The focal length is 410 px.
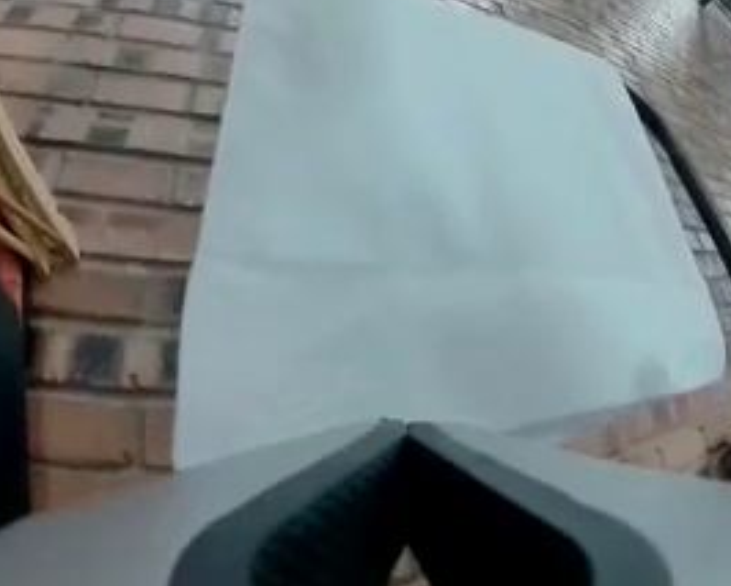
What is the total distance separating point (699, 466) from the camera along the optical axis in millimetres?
514

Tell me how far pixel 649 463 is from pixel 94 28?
939mm

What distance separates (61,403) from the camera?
310 mm

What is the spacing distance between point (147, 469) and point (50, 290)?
0.174 meters

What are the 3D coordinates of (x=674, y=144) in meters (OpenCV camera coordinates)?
(0.372, -0.166, 0.395)

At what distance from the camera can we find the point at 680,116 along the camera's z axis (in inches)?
37.66

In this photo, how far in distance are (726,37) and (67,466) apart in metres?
4.229

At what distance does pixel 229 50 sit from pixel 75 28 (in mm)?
211

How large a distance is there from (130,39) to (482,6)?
73.7 cm

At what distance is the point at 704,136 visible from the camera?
985mm

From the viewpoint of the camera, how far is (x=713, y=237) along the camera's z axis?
0.364m

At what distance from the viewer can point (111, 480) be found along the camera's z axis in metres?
0.306

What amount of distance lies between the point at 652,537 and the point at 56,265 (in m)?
0.435

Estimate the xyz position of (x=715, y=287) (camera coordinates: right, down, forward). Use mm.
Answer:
(717, 19, 692)

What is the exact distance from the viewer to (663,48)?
119.4 cm

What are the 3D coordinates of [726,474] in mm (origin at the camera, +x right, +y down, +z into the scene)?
(554, 318, 512)

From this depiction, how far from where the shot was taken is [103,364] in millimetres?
332

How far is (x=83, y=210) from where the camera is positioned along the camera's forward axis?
36.2cm
